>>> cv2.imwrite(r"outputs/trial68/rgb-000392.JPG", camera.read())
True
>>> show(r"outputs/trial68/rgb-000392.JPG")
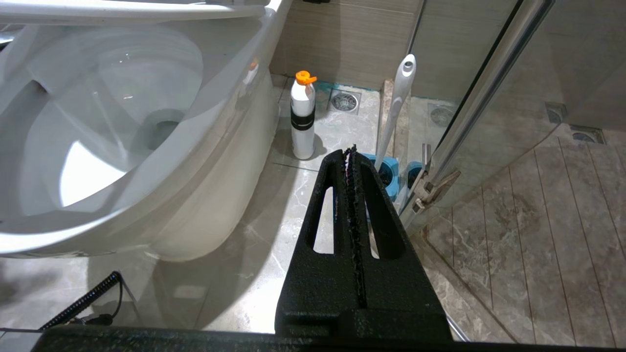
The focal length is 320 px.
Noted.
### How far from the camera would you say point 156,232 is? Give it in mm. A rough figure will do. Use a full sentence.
Point 156,232 lies at roughly 436 millimeters from the camera.

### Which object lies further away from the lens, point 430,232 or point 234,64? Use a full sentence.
Between point 430,232 and point 234,64, the one lying at greater depth is point 430,232.

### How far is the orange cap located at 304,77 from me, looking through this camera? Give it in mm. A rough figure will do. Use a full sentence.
Measured from the camera, the orange cap located at 304,77 is 608 millimeters away.

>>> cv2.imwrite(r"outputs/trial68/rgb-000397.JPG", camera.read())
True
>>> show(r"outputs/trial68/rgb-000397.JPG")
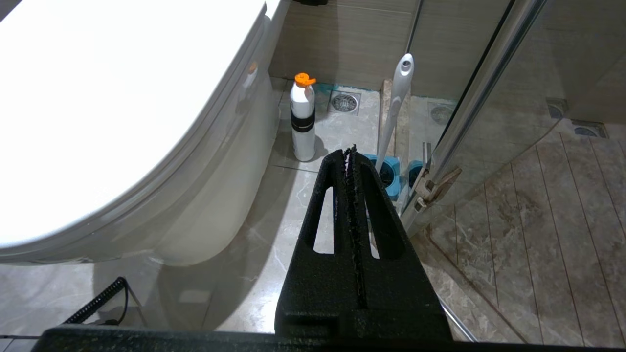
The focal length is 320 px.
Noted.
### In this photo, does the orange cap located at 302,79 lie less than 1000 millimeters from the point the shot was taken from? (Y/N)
Y

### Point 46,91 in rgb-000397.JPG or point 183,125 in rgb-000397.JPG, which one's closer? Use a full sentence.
Depth-wise, of point 183,125 in rgb-000397.JPG and point 46,91 in rgb-000397.JPG, the nearer is point 183,125 in rgb-000397.JPG.

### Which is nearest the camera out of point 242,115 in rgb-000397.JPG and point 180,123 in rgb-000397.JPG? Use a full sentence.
Of point 242,115 in rgb-000397.JPG and point 180,123 in rgb-000397.JPG, the lower depth value goes to point 180,123 in rgb-000397.JPG.

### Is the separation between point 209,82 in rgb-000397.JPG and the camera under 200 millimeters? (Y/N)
N

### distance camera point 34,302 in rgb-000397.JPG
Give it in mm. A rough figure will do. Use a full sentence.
The camera is separated from point 34,302 in rgb-000397.JPG by 627 millimeters.

